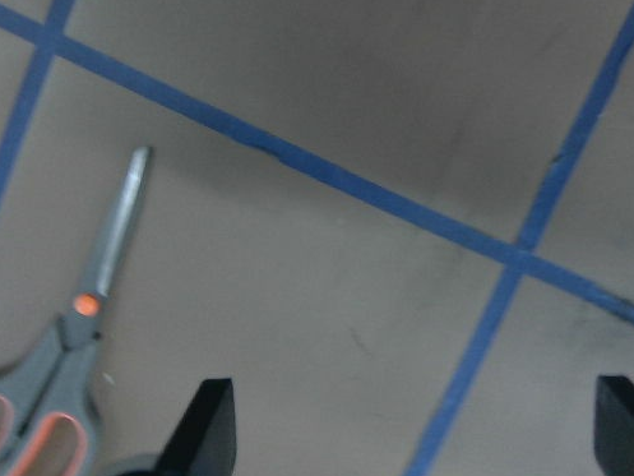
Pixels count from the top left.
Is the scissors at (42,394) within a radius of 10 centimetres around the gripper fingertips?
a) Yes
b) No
b
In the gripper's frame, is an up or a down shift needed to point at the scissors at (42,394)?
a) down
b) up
a
